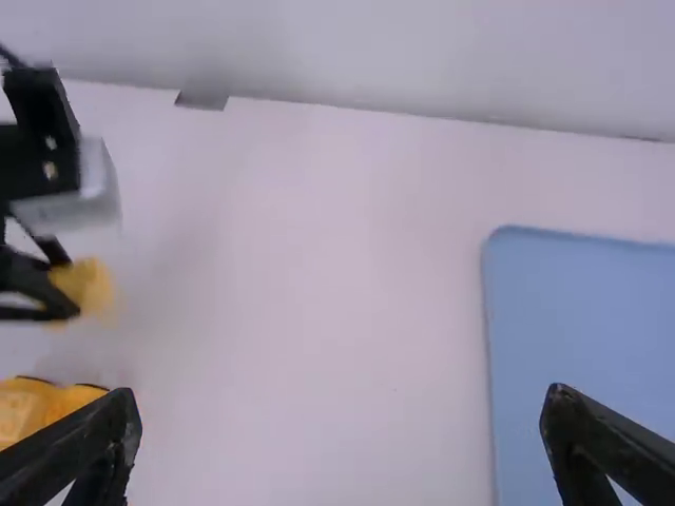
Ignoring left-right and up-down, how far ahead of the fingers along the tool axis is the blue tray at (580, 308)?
Roughly 25.8 cm ahead of the tips.
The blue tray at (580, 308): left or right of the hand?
Going by the photo, right.
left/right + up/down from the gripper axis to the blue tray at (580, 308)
Move 22.6 cm right and 13.9 cm down.
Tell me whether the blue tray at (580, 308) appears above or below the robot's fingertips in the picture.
In the picture, the blue tray at (580, 308) is above the robot's fingertips.
